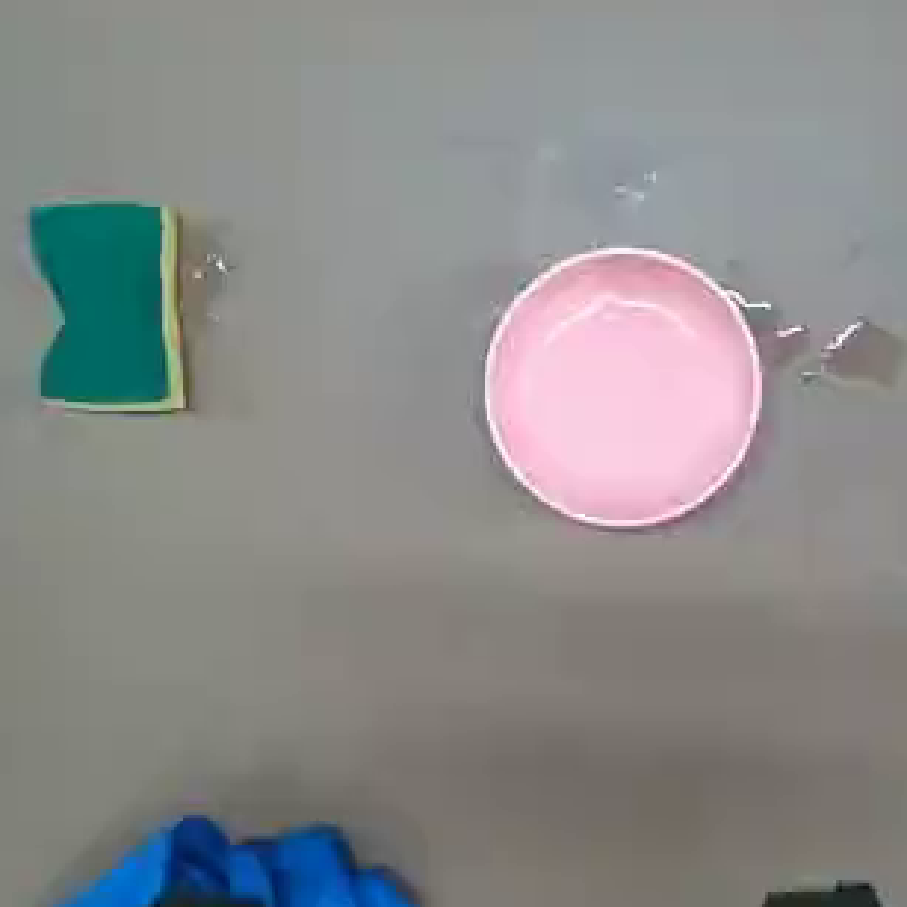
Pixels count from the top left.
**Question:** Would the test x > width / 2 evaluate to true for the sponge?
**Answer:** No

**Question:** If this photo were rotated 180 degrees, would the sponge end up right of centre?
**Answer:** Yes

